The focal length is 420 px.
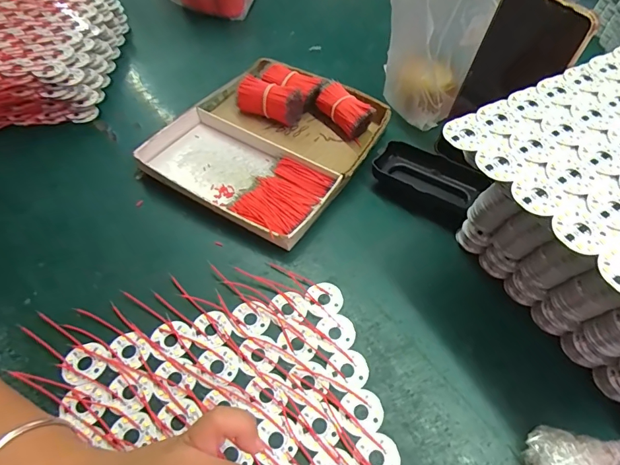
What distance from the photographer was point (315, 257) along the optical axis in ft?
1.22

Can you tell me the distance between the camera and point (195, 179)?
41.4 centimetres

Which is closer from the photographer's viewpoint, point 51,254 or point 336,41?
point 51,254

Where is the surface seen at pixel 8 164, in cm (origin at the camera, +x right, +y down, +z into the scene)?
(-30.6, -6.9, 44.3)

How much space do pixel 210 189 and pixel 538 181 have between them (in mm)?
284

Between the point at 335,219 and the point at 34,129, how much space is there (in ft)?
1.11

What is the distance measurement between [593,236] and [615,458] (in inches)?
5.61

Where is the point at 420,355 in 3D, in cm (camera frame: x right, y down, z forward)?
(8.6, 9.5, 31.6)

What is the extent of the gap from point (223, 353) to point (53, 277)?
0.16 meters

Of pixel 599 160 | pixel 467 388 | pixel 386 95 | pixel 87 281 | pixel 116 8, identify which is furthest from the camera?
pixel 116 8

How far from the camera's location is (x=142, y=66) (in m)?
0.58

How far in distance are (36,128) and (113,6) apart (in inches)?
7.39

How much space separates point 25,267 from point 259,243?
19.2cm

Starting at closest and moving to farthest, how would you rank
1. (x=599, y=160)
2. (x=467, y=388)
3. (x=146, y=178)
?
(x=599, y=160)
(x=467, y=388)
(x=146, y=178)

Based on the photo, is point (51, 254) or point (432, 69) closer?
point (51, 254)

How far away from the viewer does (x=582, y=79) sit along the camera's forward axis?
30.0 cm

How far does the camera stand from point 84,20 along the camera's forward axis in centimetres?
49.6

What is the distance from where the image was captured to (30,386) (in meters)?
0.30

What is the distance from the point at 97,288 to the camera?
347 mm

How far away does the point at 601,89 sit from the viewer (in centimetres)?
29.4

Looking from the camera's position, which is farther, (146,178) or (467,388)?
(146,178)

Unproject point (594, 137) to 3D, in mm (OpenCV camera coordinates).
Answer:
(189, -63, 265)

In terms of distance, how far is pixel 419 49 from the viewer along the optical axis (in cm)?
40.8
